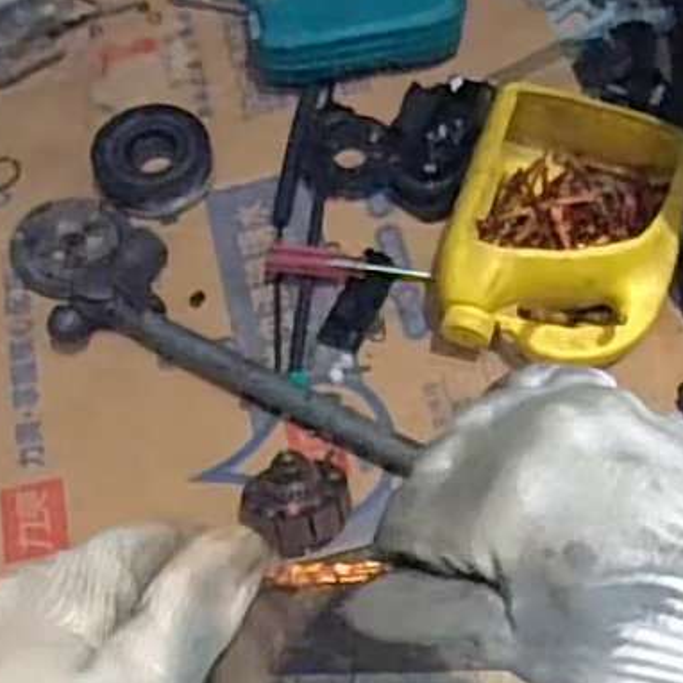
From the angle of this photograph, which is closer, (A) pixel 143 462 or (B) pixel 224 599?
(B) pixel 224 599

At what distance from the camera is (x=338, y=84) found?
3.396 feet

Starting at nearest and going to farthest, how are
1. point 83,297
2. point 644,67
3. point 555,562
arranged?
point 555,562 < point 83,297 < point 644,67

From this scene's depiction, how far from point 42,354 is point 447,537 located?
68.6 centimetres

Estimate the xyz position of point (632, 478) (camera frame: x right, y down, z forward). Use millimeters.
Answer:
(80, 38, 287)

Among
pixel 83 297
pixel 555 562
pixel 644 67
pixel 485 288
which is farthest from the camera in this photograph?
pixel 644 67

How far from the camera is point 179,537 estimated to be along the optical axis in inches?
12.63

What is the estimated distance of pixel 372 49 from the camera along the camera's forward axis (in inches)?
40.75

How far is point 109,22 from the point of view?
44.96 inches

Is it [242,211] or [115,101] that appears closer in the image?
[242,211]

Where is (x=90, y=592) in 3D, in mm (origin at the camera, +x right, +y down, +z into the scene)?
(-68, 69, 298)

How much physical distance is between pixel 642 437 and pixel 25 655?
177 millimetres

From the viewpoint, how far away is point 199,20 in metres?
1.127

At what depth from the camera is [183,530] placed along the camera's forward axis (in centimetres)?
32.3

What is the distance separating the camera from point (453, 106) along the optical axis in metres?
0.931

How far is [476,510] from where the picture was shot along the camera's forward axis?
0.954 ft

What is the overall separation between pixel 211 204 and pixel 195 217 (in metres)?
0.019

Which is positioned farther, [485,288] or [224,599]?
[485,288]

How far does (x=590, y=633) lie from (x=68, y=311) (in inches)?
27.36

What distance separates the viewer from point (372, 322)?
0.901 metres

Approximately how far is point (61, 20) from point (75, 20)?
0.015 m

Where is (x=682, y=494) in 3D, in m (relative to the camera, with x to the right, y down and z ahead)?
(0.095, 0.043, 0.288)

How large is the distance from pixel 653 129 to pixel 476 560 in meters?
0.651
